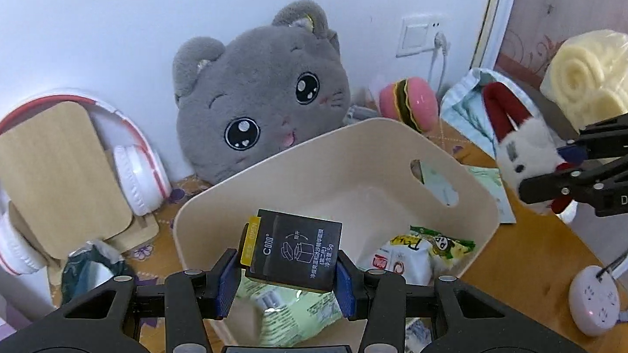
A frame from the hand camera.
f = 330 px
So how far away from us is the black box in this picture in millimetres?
129

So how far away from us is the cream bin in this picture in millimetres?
396

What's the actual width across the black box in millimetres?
39

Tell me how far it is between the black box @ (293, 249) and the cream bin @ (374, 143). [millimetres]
298

